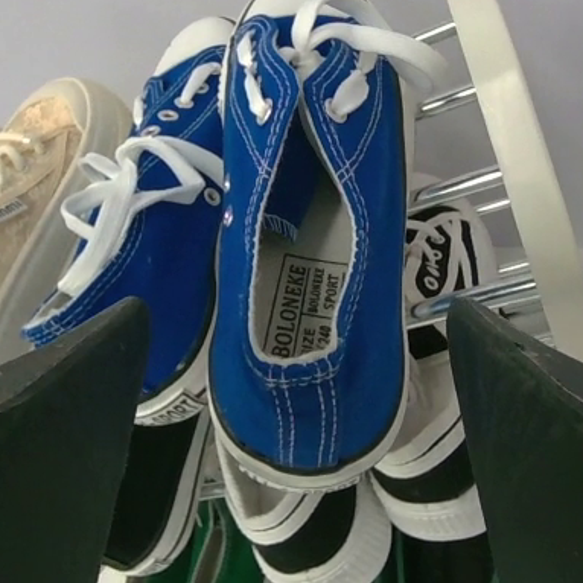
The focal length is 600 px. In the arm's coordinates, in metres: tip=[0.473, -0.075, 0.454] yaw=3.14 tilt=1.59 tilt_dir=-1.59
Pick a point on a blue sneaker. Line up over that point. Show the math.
Blue sneaker: pixel (308, 358)
Where the gripper would land: (392, 420)
Gap right in the picture ≈ -0.018 m
Gap up in the picture ≈ 0.013 m
Picture right, in the arm's axes = (cos(yaw), sin(yaw)) = (cos(3.14), sin(3.14)) = (-1.000, 0.002)
Picture up, in the arm's axes = (-sin(yaw), cos(yaw)) = (-0.002, -1.000)
Move = gap right * picture right + gap up * picture up = -0.018 * (-1.000, 0.002) + 0.013 * (-0.002, -1.000) = (0.018, -0.013) m
Goal = tip + move = (0.473, -0.075) + (0.018, -0.013) = (0.491, -0.088) m
Length of the move = sqrt(0.018^2 + (-0.013)^2) = 0.022 m
Lined up already (within 0.02 m)? 0.022 >= 0.02, so no
